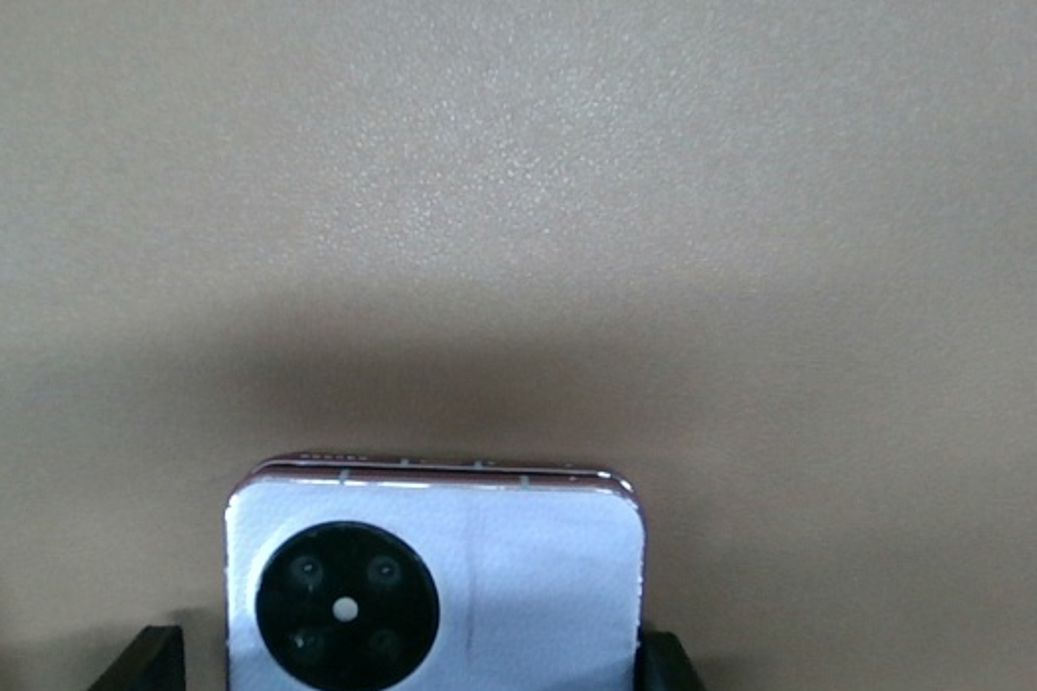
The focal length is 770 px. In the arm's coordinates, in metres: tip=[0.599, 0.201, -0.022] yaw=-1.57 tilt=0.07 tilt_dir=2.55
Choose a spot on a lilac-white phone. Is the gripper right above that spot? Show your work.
Lilac-white phone: at (431, 638)
Where the gripper would land: (412, 647)
Error right in the image ≈ 0.007 m
Error up in the image ≈ 0.017 m
Image right, in the arm's axes = (cos(yaw), sin(yaw)) = (cos(-1.57), sin(-1.57)) = (0.001, -1.000)
Image up, in the arm's axes = (-sin(yaw), cos(yaw)) = (1.000, 0.001)
Move = error right × image right + error up × image up = 0.007 × (0.001, -1.000) + 0.017 × (1.000, 0.001) = (0.017, -0.007) m
Target = tip + move = (0.599, 0.201) + (0.017, -0.007) = (0.616, 0.194) m
Distance to move = √(0.017² + (-0.007)²) = 0.018 m
Lined up (within 0.02 m)? 0.018 < 0.02, so yes
